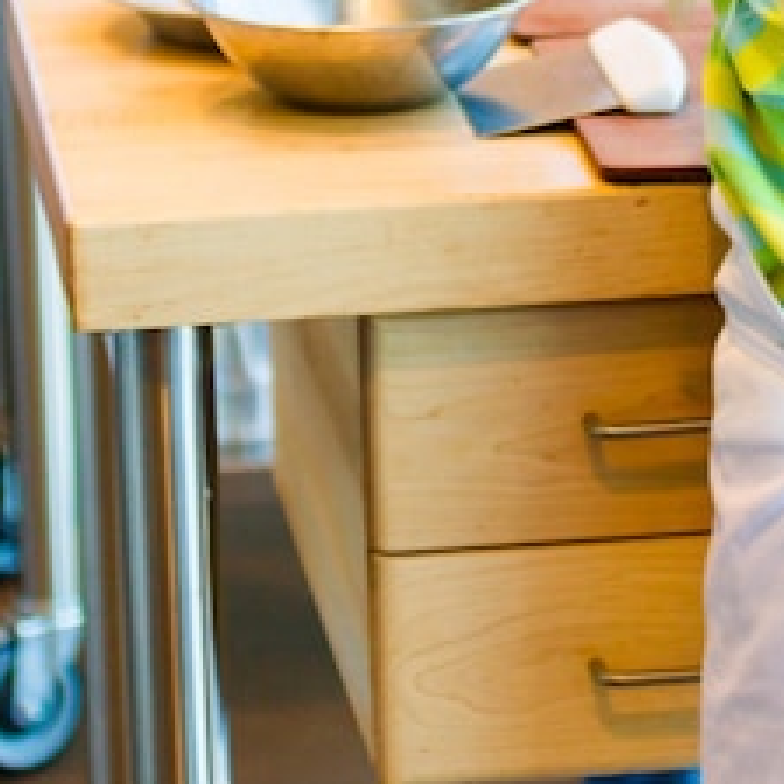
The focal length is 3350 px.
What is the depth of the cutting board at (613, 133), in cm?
197.2
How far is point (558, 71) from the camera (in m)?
2.07
